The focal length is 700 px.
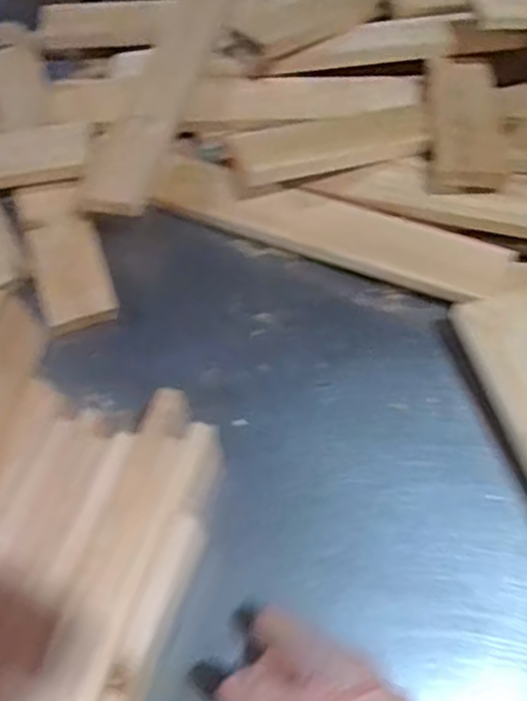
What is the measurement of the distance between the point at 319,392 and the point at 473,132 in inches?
12.84

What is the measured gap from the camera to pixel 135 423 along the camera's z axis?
598 mm

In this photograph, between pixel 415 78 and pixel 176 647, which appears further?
pixel 415 78

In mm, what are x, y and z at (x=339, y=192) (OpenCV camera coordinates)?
(84, -175, 777)

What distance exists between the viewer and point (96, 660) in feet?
1.612

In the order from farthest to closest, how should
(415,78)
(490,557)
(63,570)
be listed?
(415,78), (490,557), (63,570)

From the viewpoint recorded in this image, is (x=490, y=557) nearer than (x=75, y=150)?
Yes

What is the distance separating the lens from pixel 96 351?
701 millimetres

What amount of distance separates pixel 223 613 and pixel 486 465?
26.6 cm

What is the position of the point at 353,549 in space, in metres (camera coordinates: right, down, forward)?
(0.077, 0.172, 0.604)

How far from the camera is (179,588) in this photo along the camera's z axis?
548mm

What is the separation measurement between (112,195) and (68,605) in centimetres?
41.8

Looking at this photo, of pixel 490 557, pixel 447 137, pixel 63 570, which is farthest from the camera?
pixel 447 137

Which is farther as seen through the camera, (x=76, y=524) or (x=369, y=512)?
(x=369, y=512)

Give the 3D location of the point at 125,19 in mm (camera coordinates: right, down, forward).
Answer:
(-176, -423, 894)

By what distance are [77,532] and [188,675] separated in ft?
0.471

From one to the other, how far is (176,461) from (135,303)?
0.229 m

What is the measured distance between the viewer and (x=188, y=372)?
0.694 meters

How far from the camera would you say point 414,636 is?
0.572 m

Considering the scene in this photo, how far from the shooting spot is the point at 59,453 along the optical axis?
0.573m

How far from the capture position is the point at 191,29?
872 mm

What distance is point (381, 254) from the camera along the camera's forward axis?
2.525ft

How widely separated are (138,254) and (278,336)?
6.87 inches
